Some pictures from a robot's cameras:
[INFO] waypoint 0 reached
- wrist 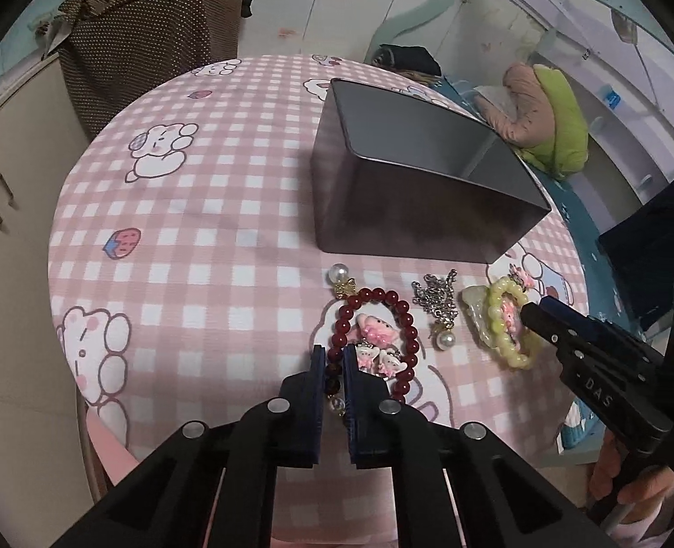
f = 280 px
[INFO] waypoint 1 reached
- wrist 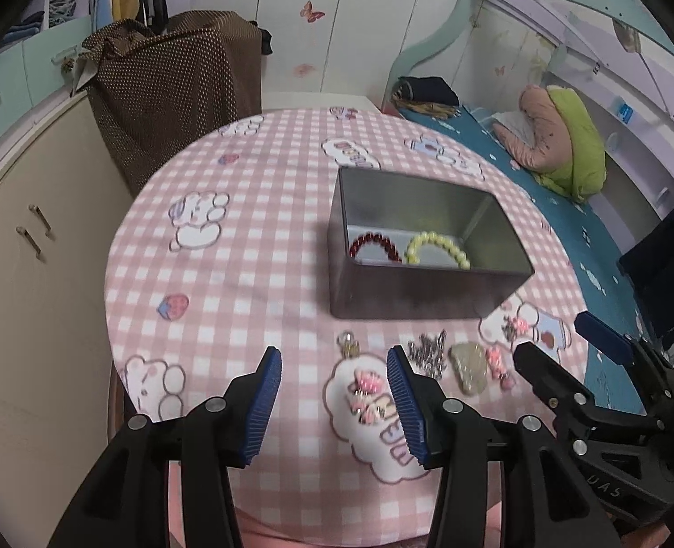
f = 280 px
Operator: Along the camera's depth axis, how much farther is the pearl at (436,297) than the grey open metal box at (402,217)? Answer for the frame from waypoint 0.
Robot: 25 mm
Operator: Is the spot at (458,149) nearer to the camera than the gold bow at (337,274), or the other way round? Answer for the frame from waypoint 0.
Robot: the gold bow at (337,274)
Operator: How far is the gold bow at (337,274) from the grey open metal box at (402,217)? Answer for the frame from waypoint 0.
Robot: 46 mm
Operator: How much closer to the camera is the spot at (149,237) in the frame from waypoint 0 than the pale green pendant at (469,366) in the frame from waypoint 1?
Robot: 49 mm
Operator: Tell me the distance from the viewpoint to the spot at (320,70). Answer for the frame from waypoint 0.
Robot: 318 mm
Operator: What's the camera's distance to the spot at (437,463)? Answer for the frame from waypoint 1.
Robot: 61 mm
